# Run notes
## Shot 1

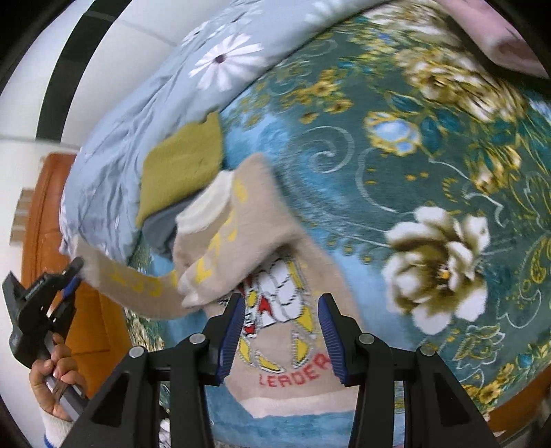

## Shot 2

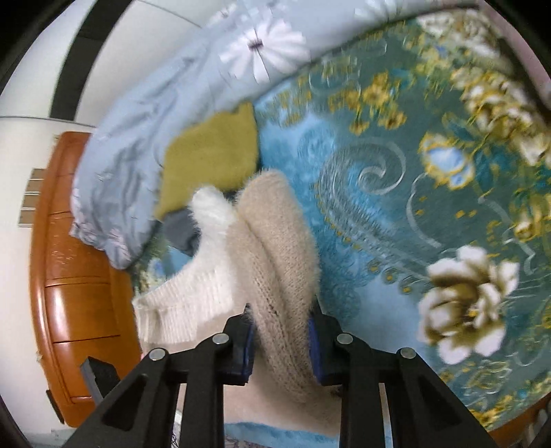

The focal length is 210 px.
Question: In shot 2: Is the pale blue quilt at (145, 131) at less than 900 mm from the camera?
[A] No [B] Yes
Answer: [B] Yes

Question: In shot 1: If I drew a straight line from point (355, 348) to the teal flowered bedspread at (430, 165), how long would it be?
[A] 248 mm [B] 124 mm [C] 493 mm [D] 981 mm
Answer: [A] 248 mm

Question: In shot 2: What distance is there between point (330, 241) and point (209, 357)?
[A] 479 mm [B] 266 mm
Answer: [B] 266 mm

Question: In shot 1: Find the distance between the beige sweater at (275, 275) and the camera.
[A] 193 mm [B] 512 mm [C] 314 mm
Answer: [C] 314 mm

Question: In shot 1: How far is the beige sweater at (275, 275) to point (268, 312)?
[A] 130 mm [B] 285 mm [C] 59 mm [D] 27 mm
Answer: [C] 59 mm

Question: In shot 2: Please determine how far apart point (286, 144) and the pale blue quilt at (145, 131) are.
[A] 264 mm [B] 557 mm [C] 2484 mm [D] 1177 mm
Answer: [B] 557 mm

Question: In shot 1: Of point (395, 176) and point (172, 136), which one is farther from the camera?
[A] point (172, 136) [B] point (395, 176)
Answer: [A] point (172, 136)

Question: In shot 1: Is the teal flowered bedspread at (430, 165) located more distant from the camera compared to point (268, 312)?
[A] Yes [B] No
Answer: [B] No

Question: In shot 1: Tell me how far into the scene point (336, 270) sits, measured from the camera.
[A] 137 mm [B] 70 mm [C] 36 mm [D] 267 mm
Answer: [D] 267 mm

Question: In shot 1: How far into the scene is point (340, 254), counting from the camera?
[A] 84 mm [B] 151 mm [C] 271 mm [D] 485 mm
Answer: [C] 271 mm

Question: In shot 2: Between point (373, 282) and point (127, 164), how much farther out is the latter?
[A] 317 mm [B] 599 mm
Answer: [A] 317 mm

